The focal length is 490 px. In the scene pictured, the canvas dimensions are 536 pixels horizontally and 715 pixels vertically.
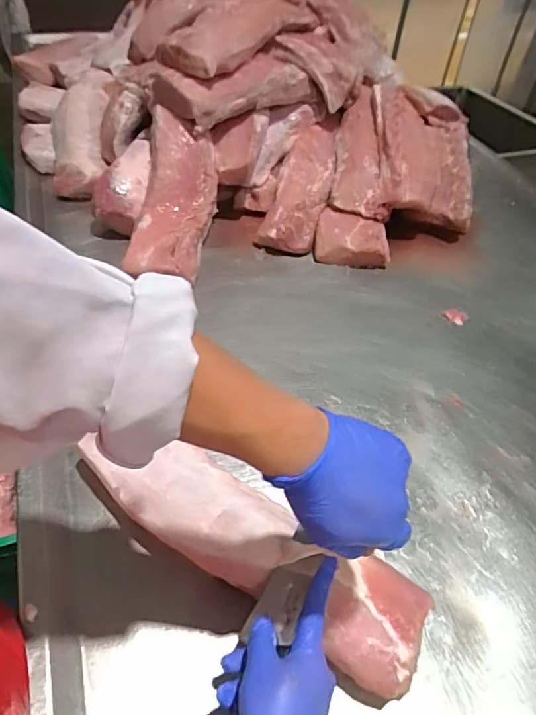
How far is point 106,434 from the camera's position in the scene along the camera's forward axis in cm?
29.0

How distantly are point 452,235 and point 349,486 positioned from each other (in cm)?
84.1

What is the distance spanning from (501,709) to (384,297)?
600mm

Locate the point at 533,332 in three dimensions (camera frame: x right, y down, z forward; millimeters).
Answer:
(463, -44, 848)

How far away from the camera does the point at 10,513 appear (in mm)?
1050

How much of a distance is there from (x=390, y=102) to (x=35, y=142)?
2.553ft

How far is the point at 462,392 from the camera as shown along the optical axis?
2.396 ft

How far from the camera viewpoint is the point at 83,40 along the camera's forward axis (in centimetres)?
159.5

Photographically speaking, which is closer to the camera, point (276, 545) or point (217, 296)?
point (276, 545)

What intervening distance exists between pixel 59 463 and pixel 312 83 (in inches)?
34.66

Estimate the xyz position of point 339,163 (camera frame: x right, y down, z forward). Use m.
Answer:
(0.148, -0.402, 1.010)

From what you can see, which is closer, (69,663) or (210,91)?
(69,663)

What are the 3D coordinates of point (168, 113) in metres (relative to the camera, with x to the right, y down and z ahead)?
(-0.185, -0.454, 0.906)

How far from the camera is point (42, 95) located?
1239 millimetres

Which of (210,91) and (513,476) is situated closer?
(513,476)

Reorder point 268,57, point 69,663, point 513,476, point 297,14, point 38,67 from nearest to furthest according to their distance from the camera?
point 69,663 < point 513,476 < point 268,57 < point 297,14 < point 38,67

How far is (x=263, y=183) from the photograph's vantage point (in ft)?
3.345

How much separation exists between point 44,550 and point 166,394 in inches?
13.95

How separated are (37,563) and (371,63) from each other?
1299 millimetres

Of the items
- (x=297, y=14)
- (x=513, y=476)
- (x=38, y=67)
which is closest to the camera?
(x=513, y=476)

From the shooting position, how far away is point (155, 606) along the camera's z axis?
0.496m

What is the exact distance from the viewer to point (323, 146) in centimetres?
105.5

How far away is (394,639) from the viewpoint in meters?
0.444
